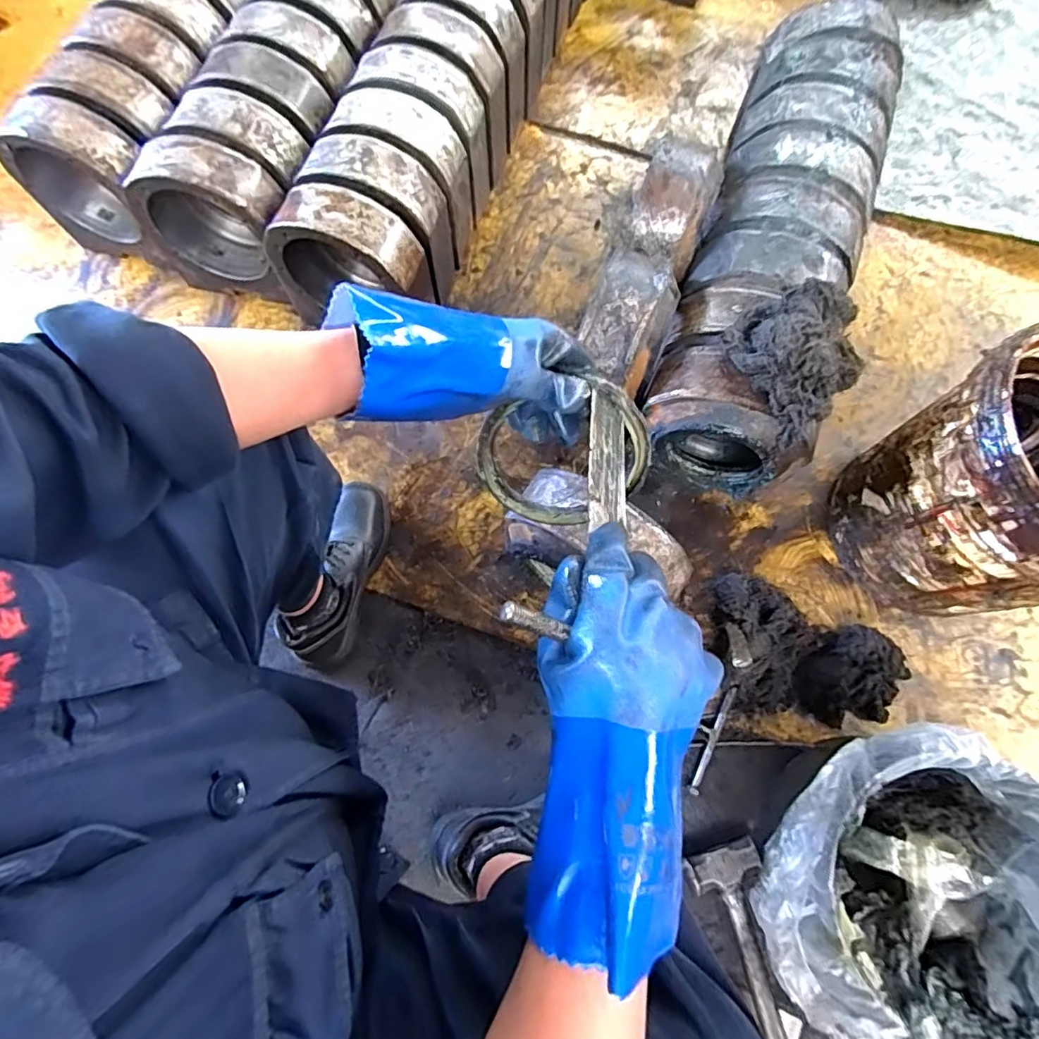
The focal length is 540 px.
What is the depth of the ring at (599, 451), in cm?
51.7
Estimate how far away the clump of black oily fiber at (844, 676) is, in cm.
77.4
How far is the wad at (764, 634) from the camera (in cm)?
78.7
